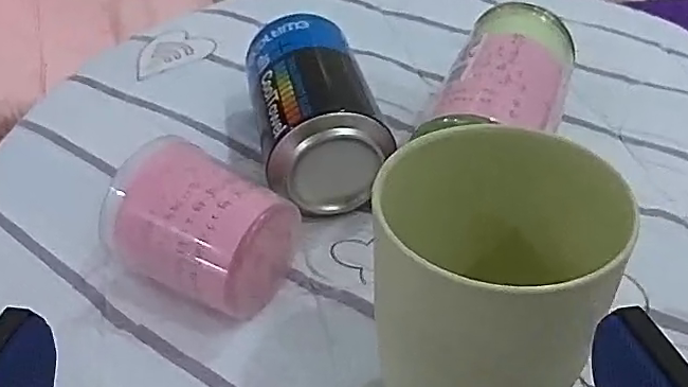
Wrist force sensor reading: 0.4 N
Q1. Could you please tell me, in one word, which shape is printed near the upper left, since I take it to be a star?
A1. Heart

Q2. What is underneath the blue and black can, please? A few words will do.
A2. A white cloth with grey stripes

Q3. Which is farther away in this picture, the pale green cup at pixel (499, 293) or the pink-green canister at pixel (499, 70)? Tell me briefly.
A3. The pink-green canister lies farther out.

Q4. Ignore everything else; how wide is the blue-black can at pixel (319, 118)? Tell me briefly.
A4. About 2.4 inches, judging by the image.

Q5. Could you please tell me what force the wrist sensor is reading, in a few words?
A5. 0.4 N

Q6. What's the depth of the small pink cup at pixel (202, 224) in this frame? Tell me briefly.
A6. 10.2 inches, roughly.

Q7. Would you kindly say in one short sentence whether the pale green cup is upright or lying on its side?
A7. The pale green cup is upright.

